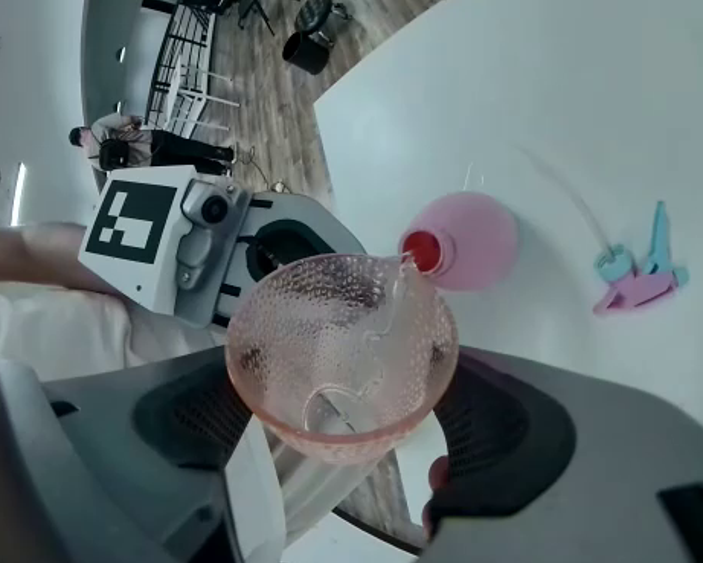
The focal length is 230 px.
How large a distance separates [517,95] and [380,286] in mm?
248

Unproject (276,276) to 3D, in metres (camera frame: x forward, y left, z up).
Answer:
(0.089, 0.029, 0.001)

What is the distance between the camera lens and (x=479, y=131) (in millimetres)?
194

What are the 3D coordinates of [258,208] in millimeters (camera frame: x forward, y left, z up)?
(125, 55, 42)

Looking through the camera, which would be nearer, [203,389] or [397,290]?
[203,389]

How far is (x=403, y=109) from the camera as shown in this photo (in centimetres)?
23.8

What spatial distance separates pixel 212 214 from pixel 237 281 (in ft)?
0.128

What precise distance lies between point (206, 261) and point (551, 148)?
11.53 inches

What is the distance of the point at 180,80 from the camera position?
1.554 metres

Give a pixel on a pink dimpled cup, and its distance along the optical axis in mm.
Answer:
(342, 336), 105 mm

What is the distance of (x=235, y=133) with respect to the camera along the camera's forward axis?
2.032 metres

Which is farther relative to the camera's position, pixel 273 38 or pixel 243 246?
pixel 273 38

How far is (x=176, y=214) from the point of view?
0.097 m

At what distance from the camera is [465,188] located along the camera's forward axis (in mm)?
221

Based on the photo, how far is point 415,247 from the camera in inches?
4.56

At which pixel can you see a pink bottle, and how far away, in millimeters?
[471, 237], 122 millimeters

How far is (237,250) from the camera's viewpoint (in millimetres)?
122

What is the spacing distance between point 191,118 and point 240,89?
3.750 ft

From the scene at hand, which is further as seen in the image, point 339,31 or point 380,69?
point 339,31
